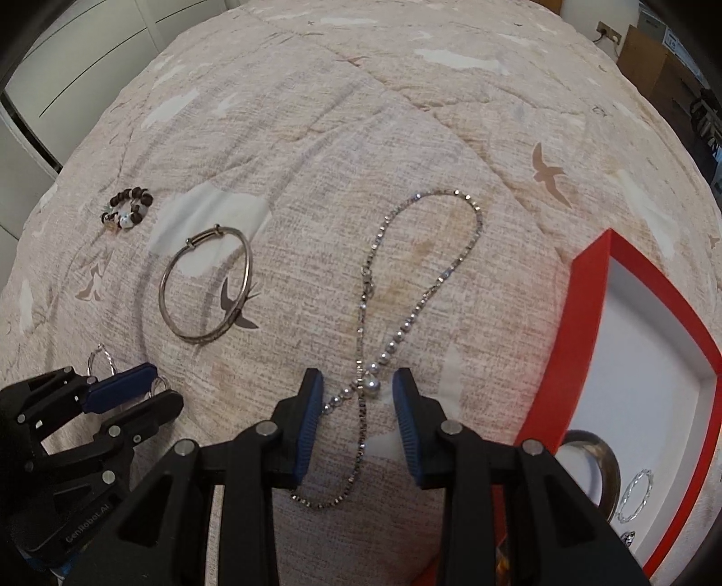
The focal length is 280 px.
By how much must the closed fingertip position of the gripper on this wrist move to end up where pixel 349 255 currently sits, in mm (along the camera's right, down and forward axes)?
(-5, -60, 3)

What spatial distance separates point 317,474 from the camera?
0.103 metres

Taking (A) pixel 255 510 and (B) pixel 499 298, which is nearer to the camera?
(A) pixel 255 510

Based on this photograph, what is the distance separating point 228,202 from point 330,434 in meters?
0.146

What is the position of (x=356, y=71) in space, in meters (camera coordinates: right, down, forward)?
(-0.001, -0.232, 0.205)

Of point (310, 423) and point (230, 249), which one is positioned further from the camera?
point (230, 249)

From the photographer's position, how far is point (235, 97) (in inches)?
7.99

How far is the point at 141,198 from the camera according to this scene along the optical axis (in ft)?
0.552

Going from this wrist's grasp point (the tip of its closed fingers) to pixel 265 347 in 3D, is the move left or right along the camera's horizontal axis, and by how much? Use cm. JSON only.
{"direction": "left", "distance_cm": 4.4}

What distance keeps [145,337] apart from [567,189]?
0.283 m

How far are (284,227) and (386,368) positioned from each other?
0.293ft

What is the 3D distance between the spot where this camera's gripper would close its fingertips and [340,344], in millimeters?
23

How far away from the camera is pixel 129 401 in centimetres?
11.6

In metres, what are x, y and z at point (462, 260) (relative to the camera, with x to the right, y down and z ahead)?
(0.051, -0.021, 0.126)

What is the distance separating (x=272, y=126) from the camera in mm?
175

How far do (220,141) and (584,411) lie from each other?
0.305 metres

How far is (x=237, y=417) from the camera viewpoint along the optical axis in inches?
4.46

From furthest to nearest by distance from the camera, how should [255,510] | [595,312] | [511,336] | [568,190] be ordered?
[568,190]
[511,336]
[595,312]
[255,510]

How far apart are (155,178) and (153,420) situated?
197mm

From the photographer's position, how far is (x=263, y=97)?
7.69 inches

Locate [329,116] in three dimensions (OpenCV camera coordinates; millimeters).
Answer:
(-21, -141, 174)

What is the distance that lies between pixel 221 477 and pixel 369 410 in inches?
2.59

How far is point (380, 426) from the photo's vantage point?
0.353 feet

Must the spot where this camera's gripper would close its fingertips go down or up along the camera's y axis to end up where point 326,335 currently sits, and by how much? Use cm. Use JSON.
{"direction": "up", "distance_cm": 2.3}

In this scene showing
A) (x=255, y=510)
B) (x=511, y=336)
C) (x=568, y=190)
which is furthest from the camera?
(x=568, y=190)

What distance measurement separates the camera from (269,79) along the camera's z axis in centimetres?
21.0

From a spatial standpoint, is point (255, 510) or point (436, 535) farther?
point (436, 535)
